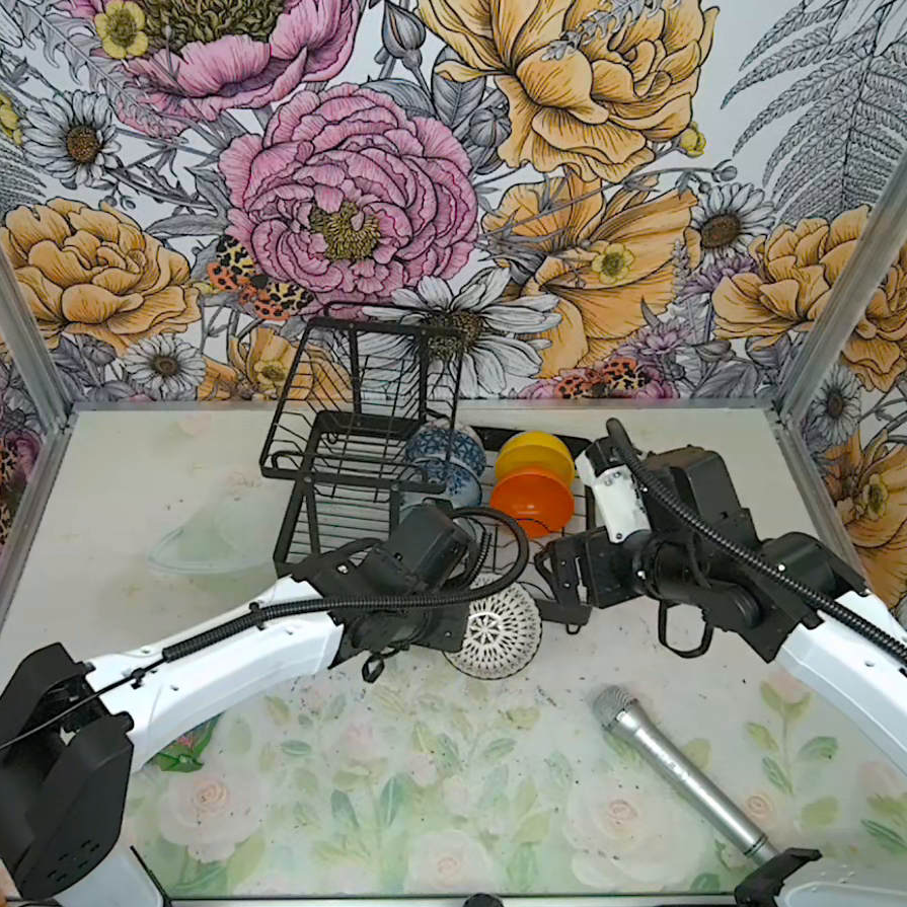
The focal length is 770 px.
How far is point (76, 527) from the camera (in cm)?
108.5
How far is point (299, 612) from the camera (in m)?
0.549
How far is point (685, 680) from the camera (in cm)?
94.0
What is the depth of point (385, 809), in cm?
84.6
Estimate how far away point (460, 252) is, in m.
1.072
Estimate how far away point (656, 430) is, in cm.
122.8
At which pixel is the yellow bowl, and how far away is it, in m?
(528, 448), 1.051 m
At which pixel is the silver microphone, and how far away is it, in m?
(620, 710), 0.872 m
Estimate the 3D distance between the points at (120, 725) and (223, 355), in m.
0.835
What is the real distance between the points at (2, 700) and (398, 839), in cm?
50.2
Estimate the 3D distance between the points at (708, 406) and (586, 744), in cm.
63.8
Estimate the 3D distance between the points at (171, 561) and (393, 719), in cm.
37.6
